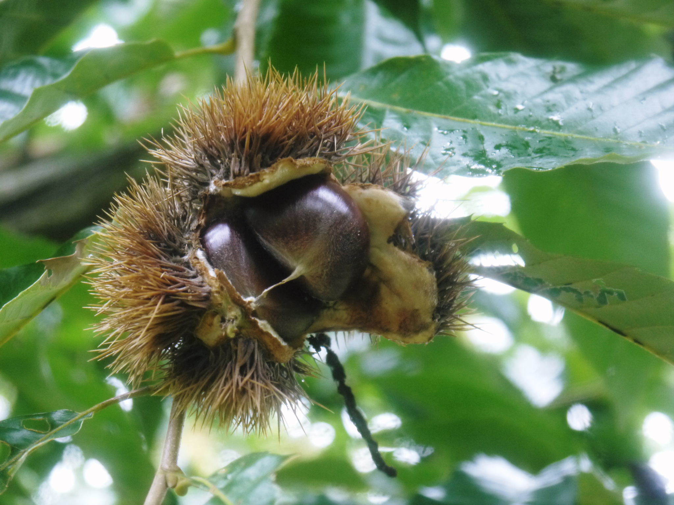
Is the brown glossy chestnut at 259,276 nearer than 32 centimeters to the camera or not? Reply YES or NO.

YES

I want to know how far the spiky chestnut burr at 267,251 is from the point at 193,361.

3.0 centimeters

Can you see whether the point at 193,361 or the point at 548,96 is farther from the camera?

The point at 548,96

Distance of the spiky chestnut burr from the lens?

19.6 centimeters

Compute the norm of the vector from the small black twig at 350,400 to the brown glossy chestnut at 259,276.

4.7 centimeters

